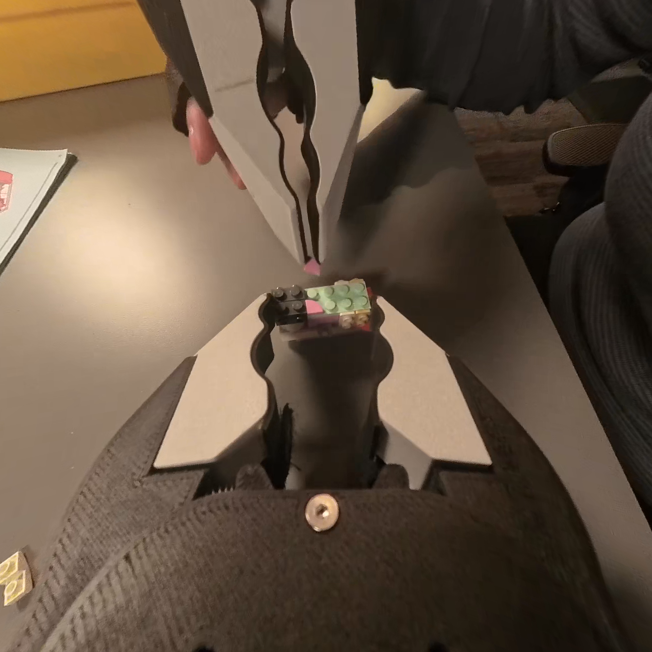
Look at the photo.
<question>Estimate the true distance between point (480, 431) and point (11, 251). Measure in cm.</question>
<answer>roughly 28.5 cm</answer>
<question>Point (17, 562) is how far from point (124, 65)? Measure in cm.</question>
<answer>roughly 37.0 cm</answer>
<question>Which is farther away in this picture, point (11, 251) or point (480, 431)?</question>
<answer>point (11, 251)</answer>
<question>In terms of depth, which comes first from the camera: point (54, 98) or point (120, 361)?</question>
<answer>point (120, 361)</answer>
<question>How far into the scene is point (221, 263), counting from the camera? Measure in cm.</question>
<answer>roughly 18.4 cm</answer>
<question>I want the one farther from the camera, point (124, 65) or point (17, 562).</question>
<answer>point (124, 65)</answer>
